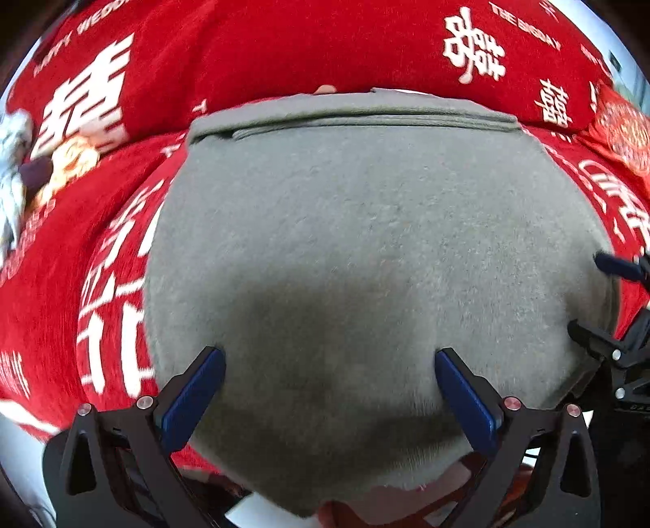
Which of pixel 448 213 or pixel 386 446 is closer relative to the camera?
pixel 386 446

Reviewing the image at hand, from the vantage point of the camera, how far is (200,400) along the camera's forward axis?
0.081 metres

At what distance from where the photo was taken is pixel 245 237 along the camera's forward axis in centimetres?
13.4

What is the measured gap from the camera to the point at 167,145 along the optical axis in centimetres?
31.1

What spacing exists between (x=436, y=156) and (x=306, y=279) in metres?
0.152

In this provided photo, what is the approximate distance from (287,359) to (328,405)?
0.027 m

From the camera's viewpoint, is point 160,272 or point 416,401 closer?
point 416,401

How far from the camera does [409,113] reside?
0.673ft

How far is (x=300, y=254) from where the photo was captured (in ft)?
0.422

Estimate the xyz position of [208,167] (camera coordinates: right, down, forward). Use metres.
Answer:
(-0.097, -0.090, 0.175)

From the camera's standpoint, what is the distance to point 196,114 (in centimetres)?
37.8

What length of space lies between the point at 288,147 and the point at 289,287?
130 mm

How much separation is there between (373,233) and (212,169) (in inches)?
5.48

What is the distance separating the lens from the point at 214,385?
9.3 cm

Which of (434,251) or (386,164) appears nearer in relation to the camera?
(434,251)

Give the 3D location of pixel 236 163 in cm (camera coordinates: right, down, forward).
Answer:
(-7.2, -9.0, 17.5)

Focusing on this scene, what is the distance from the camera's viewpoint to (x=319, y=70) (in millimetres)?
349
